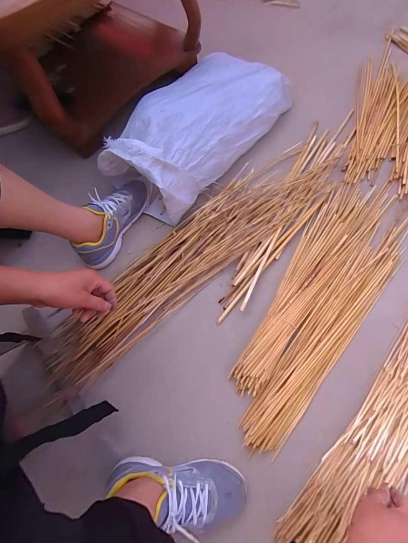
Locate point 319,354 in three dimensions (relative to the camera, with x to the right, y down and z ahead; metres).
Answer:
(0.249, 0.173, 0.604)

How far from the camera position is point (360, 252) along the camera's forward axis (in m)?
0.640

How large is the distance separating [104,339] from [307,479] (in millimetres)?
485

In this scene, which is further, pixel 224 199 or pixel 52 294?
pixel 224 199

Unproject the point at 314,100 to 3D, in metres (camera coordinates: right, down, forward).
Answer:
(0.361, -0.563, 0.818)

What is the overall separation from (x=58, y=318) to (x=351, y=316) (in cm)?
69.4

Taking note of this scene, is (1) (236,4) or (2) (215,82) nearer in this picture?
(2) (215,82)

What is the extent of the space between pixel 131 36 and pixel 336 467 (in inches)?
53.92

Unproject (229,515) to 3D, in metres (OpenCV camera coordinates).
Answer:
(0.050, 0.419, 0.547)

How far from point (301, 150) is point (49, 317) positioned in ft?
2.569

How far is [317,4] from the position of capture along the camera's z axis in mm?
848

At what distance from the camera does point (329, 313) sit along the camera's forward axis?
62.0cm

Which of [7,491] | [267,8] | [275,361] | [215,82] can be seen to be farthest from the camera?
[267,8]

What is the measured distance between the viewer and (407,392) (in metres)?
0.544

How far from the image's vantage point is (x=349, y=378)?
587 millimetres

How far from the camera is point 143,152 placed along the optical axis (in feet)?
1.934

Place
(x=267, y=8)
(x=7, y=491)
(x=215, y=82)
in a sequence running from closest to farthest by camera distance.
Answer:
1. (x=7, y=491)
2. (x=215, y=82)
3. (x=267, y=8)

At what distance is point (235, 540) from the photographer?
1.996 feet

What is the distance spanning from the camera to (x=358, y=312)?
0.615m

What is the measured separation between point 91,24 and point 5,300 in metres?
1.022

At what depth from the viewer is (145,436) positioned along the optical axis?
2.132 ft

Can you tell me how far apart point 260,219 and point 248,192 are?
0.077 m
